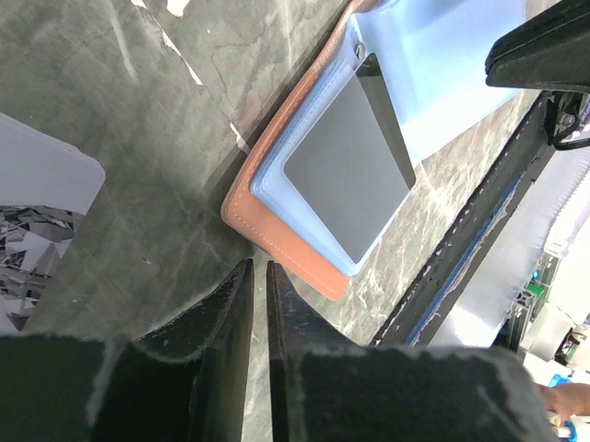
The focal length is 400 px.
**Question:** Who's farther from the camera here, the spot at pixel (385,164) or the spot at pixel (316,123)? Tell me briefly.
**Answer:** The farther one is the spot at pixel (385,164).

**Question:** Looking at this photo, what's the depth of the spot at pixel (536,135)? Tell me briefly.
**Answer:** About 15.2 inches from the camera.

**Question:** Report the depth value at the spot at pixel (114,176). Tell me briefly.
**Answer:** Its depth is about 4.1 inches.

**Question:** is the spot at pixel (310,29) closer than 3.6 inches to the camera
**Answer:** nope

